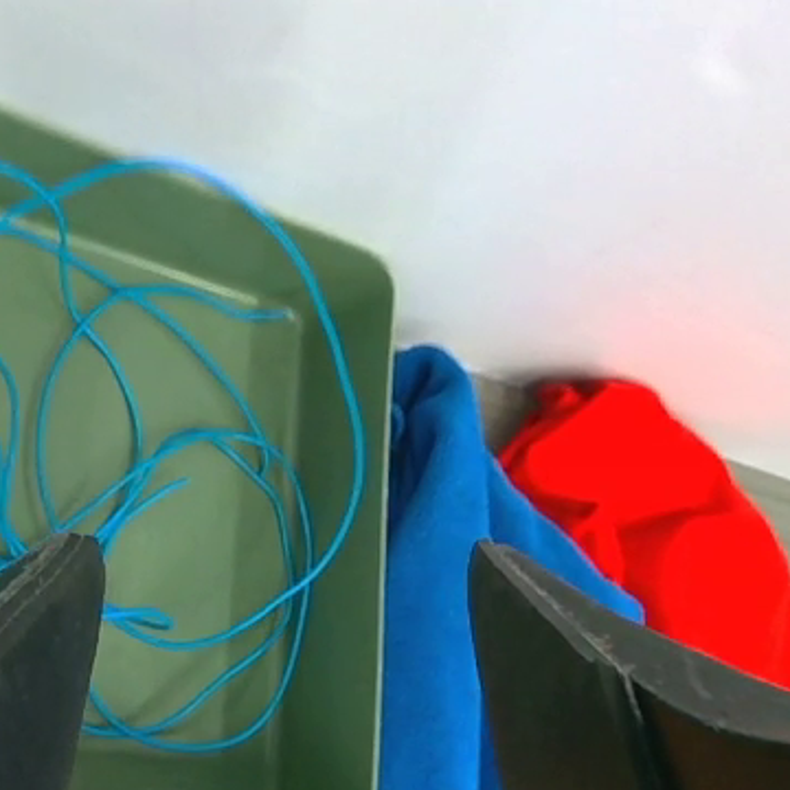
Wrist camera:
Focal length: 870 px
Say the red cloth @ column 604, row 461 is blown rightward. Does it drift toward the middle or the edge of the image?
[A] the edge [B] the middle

A

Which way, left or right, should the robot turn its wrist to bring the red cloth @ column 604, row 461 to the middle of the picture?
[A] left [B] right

B

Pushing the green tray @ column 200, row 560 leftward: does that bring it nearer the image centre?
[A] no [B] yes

A

